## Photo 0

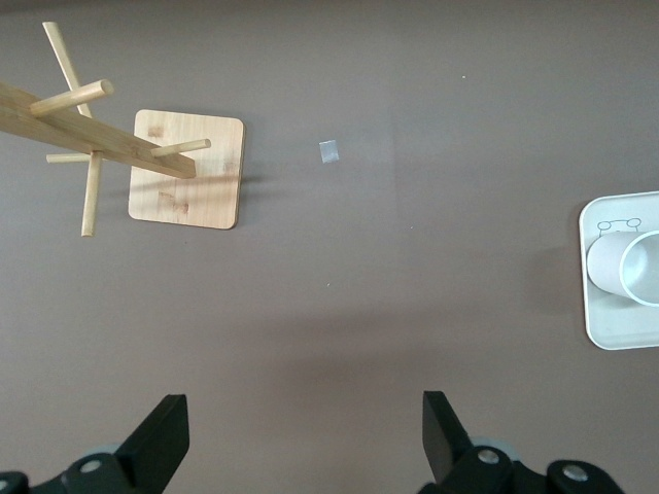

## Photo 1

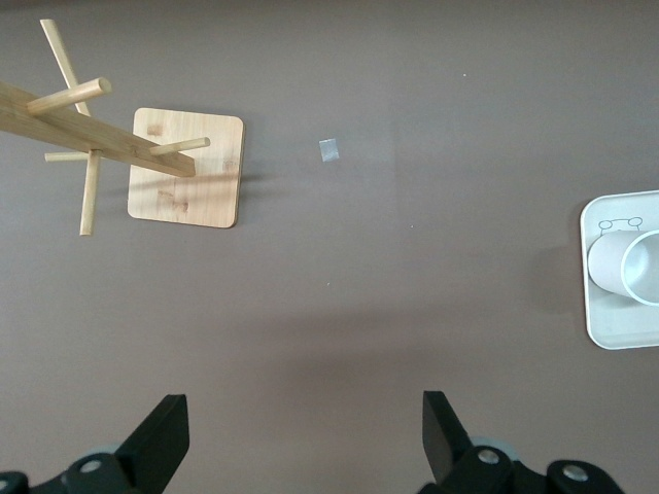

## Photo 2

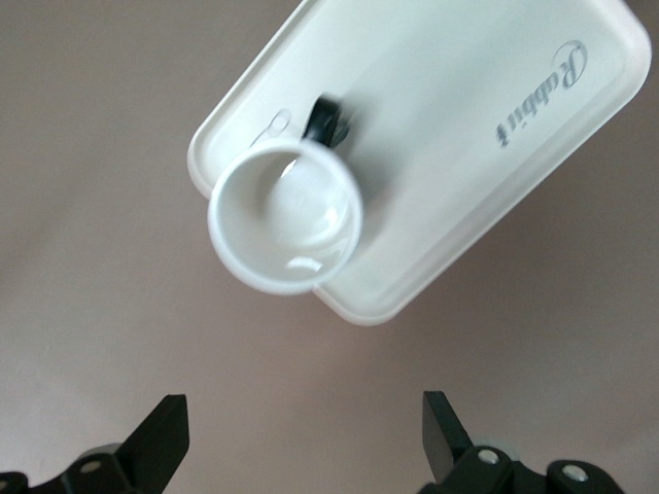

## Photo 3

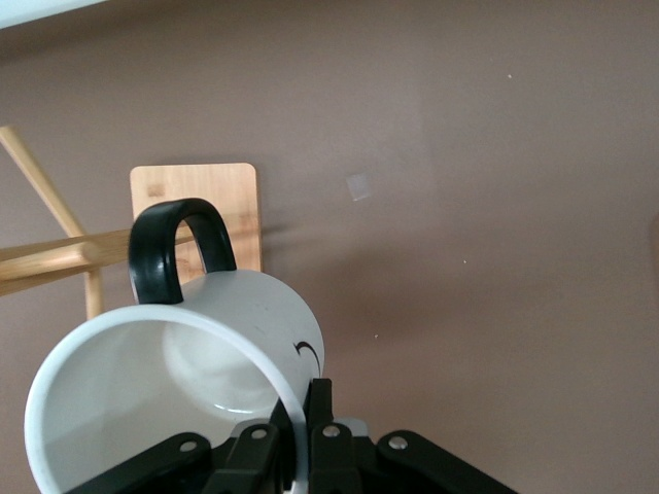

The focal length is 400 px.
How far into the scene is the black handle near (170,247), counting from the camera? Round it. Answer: 5 inches
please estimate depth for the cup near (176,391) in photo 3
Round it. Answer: 7 inches
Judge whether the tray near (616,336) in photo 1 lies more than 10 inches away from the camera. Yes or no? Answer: Yes
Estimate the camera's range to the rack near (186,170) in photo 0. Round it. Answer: 22 inches
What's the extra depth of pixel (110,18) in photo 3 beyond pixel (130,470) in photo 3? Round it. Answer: 15 inches
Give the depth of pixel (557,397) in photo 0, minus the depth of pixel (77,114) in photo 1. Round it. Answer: 10 inches
